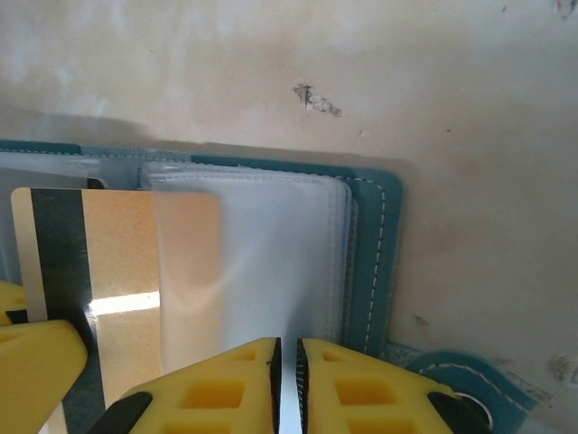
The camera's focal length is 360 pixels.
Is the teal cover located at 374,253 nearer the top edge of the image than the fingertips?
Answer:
yes
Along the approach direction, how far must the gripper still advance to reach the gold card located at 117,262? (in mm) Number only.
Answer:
17
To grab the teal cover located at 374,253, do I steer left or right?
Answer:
right
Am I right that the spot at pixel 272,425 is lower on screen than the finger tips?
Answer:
yes
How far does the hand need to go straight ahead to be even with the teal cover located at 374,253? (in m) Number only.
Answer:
0.005
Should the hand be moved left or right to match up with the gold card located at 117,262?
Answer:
left
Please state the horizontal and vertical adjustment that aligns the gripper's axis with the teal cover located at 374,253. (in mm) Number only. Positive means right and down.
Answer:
20, -28
